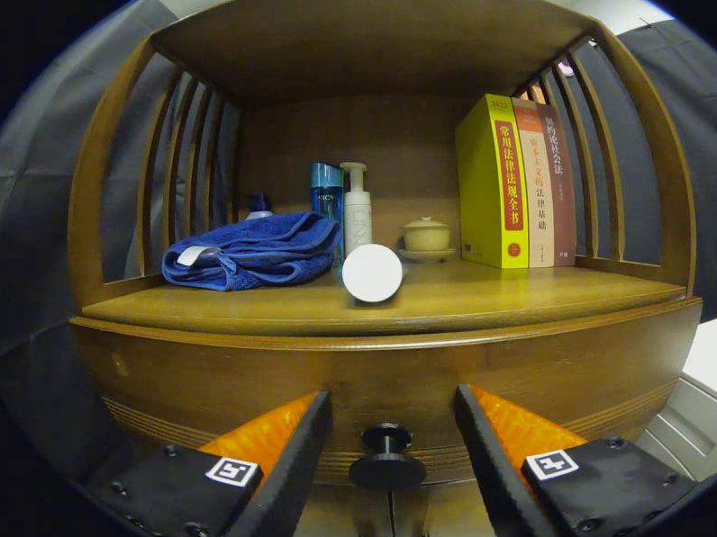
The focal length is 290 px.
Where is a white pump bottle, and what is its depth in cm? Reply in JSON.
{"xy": [357, 200], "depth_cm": 47.2}
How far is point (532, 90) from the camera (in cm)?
36.9
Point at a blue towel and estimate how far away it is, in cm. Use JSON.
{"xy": [296, 237], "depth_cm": 31.1}
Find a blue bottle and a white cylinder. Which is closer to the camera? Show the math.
Blue bottle: at (324, 173), depth: about 44.9 cm
White cylinder: at (372, 267), depth: about 18.9 cm
Comparison: 18.9 < 44.9
Closer: white cylinder
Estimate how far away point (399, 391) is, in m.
0.146
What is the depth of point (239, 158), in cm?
48.6
